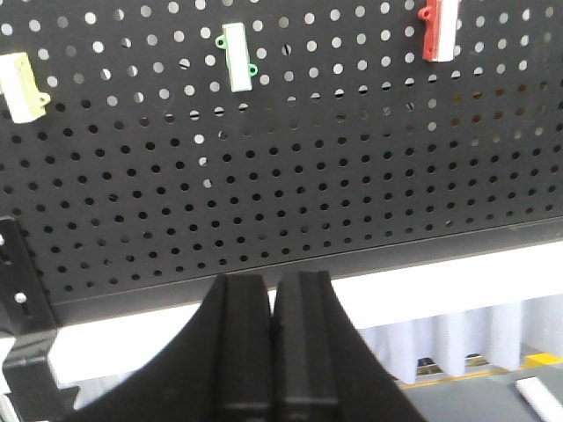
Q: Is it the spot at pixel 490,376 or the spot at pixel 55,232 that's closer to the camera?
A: The spot at pixel 55,232
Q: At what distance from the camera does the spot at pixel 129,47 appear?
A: 10.3 in
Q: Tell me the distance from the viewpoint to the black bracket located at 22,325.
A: 12.2 in
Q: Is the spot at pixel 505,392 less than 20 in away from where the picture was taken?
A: No
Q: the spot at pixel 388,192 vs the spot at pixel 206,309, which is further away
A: The spot at pixel 388,192
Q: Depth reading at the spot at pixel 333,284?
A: 13.1 in
